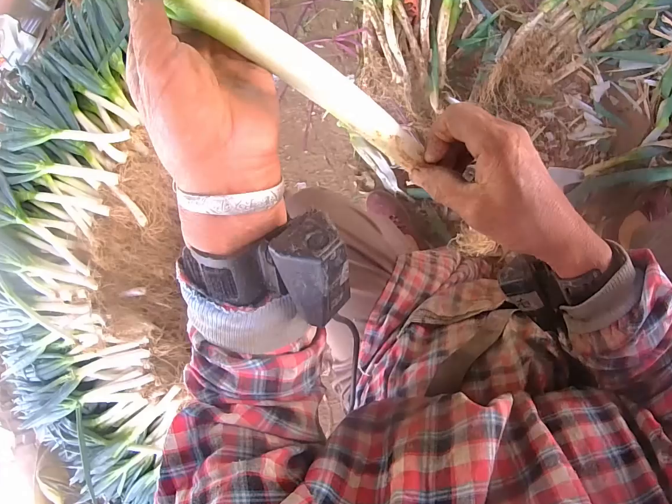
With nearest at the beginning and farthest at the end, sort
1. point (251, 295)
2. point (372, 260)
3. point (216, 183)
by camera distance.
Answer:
point (216, 183)
point (251, 295)
point (372, 260)

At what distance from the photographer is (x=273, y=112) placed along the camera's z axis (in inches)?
6.62

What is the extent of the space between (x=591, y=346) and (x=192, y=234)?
278 mm

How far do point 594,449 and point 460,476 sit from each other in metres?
0.10

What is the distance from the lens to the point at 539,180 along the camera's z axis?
0.20 m

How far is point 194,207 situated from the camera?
163mm

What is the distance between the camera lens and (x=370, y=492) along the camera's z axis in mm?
189

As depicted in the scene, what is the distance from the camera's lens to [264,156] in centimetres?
17.0

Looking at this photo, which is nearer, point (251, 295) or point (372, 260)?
point (251, 295)

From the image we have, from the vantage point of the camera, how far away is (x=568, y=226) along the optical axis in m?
0.20

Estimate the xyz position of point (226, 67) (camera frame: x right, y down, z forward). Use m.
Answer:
(-0.063, -0.096, 0.168)

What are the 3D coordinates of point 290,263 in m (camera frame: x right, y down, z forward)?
(-0.021, 0.005, 0.168)

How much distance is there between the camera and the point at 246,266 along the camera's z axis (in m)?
0.19

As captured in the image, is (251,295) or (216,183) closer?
(216,183)

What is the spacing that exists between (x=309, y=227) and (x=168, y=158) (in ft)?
0.25

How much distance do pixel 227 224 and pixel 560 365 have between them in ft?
0.99

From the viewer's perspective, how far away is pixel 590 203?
0.67 meters

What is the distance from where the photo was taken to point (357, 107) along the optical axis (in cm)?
21.4

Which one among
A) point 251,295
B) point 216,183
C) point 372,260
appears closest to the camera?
point 216,183

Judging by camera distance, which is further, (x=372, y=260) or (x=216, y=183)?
(x=372, y=260)

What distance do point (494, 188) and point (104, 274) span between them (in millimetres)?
961

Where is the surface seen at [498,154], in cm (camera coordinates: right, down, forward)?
(10.0, -6.0, 20.1)

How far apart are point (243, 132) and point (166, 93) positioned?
43 millimetres
